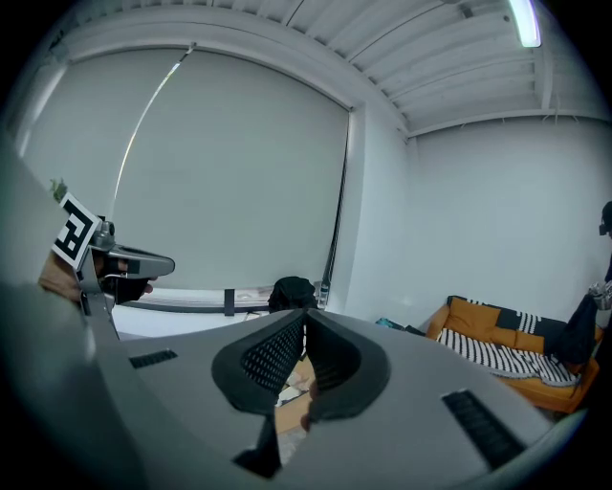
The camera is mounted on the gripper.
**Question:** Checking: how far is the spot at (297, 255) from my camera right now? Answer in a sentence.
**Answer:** It's roughly 1180 mm from the lens.

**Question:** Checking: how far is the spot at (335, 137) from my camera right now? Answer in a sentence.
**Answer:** It's roughly 1208 mm from the lens.

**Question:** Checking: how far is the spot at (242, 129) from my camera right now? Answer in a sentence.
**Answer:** It's roughly 797 mm from the lens.

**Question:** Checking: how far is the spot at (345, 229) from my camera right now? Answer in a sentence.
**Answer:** It's roughly 1283 mm from the lens.

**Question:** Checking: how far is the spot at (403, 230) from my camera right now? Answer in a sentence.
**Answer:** It's roughly 1589 mm from the lens.

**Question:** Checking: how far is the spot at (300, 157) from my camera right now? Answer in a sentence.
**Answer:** It's roughly 1062 mm from the lens.

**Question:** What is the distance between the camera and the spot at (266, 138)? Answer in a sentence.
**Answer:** The depth is 896 mm.

